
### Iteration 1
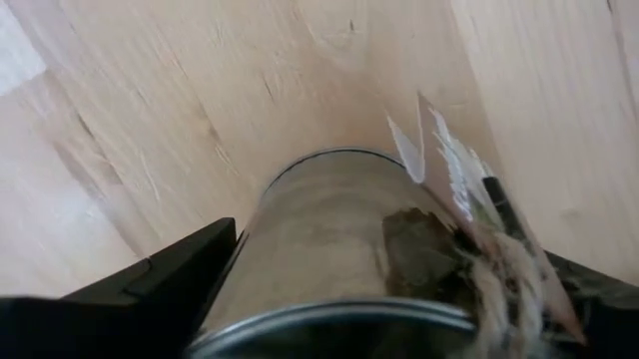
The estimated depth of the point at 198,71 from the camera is 11.6 centimetres.
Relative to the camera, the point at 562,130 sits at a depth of 11.4 centimetres.
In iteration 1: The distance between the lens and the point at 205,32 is 11.2 centimetres.

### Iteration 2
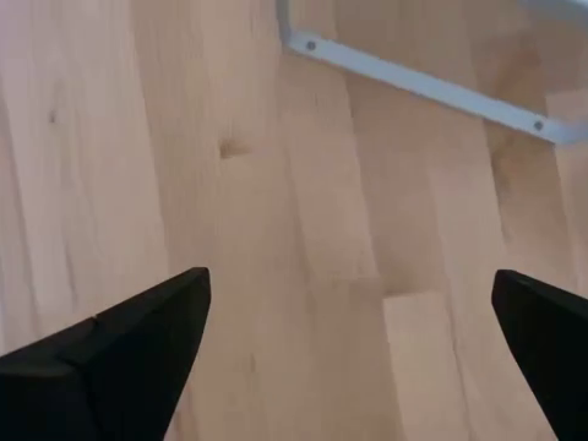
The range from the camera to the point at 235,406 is 27.6 centimetres.
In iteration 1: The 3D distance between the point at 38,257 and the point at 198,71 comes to 11.5 centimetres.
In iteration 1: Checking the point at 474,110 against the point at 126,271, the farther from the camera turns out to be the point at 474,110.
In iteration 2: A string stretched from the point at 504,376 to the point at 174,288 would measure 26.6 centimetres.
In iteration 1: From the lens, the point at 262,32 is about 11.1 centimetres away.
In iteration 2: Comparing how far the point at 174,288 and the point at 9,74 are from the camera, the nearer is the point at 174,288.
